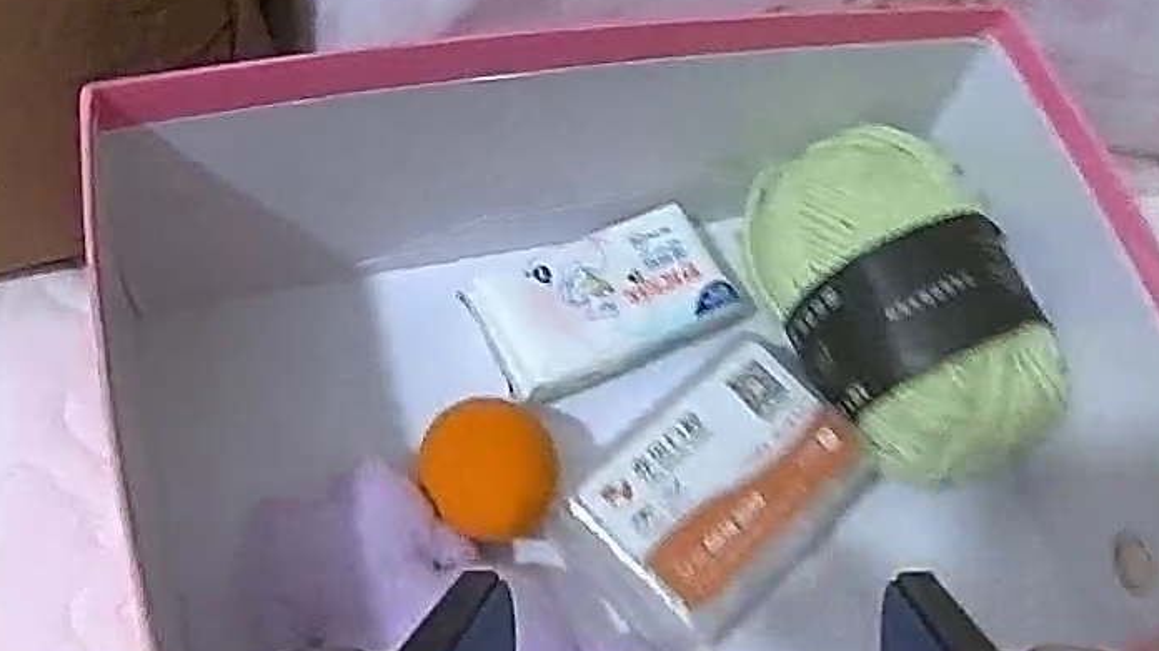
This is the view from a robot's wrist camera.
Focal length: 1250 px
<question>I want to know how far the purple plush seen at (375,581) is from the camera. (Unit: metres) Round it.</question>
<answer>The purple plush seen at (375,581) lies at roughly 0.31 metres from the camera.</answer>
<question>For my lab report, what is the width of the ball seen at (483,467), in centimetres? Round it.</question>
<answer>The estimated width of the ball seen at (483,467) is 4 centimetres.</answer>
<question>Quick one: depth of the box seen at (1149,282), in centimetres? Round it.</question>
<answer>From where the picture was taken, the box seen at (1149,282) is about 35 centimetres away.</answer>
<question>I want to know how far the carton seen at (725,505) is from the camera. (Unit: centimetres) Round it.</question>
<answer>The camera sees the carton seen at (725,505) at a depth of 35 centimetres.</answer>
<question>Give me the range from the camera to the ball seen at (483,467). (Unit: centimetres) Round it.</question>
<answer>Along the camera's viewing axis, the ball seen at (483,467) is 34 centimetres out.</answer>
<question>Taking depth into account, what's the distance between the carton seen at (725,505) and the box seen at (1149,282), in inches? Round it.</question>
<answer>Taking depth into account, the carton seen at (725,505) and the box seen at (1149,282) are 6 inches apart.</answer>
